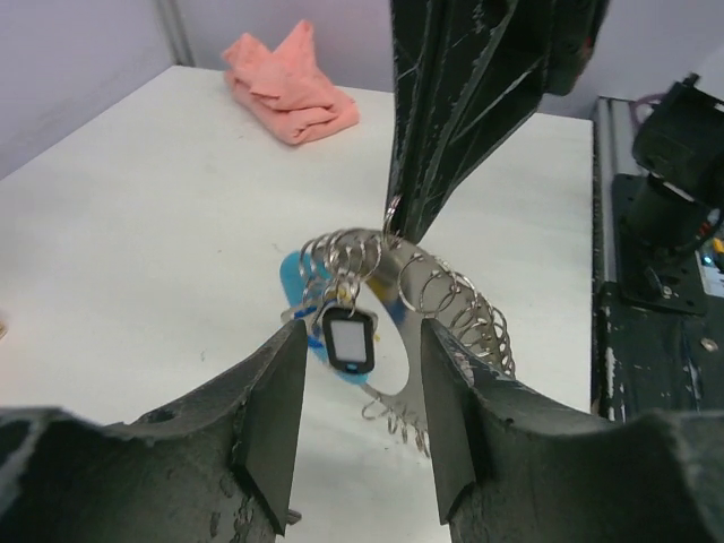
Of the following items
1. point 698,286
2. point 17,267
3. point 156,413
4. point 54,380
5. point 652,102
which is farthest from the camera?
point 652,102

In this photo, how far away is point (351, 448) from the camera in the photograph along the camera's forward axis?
1.027ft

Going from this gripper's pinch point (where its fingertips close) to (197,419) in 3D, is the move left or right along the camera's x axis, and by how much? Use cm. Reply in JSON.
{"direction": "left", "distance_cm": 2.5}

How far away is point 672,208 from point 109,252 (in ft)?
1.790

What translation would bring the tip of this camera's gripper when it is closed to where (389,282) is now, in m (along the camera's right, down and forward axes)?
(0.010, -0.015, 0.020)

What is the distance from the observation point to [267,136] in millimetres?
603

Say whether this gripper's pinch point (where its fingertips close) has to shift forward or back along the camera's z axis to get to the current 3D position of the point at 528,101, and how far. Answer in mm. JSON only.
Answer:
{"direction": "forward", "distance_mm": 22}

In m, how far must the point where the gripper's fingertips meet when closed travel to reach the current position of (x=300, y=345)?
0.025

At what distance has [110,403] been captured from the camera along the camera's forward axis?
340 mm

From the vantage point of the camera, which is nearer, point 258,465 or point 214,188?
point 258,465

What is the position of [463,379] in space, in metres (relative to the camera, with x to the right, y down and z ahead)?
(0.020, 0.023, 0.092)

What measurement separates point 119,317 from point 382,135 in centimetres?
38.8

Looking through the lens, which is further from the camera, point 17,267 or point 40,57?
point 40,57

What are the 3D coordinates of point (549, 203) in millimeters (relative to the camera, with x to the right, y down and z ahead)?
(202, -76, 493)

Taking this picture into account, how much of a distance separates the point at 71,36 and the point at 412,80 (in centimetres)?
70.0

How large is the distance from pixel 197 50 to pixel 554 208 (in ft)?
2.285

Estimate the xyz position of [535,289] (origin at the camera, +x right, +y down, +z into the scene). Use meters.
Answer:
(0.155, 0.017, 0.410)

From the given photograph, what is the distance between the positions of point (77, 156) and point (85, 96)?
139 millimetres

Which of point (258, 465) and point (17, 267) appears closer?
point (258, 465)

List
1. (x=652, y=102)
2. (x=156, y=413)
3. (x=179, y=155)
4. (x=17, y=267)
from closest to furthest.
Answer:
(x=156, y=413) < (x=17, y=267) < (x=179, y=155) < (x=652, y=102)

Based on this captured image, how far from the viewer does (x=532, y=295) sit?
15.92 inches

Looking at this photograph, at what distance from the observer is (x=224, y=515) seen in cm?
6.5

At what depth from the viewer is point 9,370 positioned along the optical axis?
36.2 cm

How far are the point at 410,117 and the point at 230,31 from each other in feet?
2.474

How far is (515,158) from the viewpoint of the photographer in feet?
1.820

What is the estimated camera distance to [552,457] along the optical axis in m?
0.045

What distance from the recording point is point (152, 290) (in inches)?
16.48
